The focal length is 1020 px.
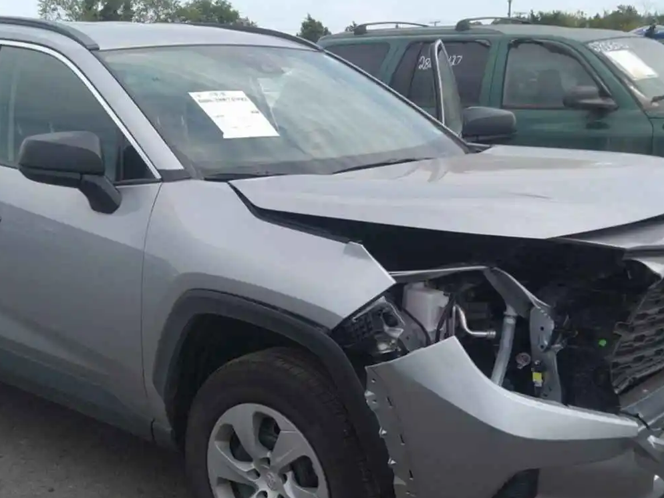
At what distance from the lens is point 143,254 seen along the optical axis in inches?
133

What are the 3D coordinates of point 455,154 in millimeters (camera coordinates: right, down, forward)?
(503, -382, 4204)

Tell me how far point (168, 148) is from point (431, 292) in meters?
1.13

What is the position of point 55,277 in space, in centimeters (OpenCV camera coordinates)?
(-100, 10, 368)

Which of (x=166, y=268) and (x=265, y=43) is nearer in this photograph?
(x=166, y=268)

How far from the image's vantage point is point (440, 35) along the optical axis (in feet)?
25.7

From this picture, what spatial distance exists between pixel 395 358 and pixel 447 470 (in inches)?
13.2

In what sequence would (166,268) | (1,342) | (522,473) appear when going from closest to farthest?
(522,473) < (166,268) < (1,342)

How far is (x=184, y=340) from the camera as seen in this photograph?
3.28 metres

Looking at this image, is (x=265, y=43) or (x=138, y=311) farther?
(x=265, y=43)

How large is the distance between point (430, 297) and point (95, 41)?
1821 millimetres

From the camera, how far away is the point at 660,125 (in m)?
6.96

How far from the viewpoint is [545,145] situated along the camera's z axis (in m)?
7.39

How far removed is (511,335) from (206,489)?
1174 millimetres

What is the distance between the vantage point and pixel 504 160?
12.9 feet

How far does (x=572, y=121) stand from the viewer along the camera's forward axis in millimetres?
7218

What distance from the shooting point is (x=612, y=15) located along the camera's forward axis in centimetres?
2725

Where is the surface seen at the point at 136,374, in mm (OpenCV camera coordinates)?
(-675, 432, 3487)

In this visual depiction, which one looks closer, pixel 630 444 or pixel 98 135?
pixel 630 444

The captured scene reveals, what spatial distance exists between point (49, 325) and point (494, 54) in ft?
15.6

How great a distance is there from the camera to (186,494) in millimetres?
4010

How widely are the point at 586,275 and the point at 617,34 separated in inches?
205

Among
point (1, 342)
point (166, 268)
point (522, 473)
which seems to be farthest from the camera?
point (1, 342)
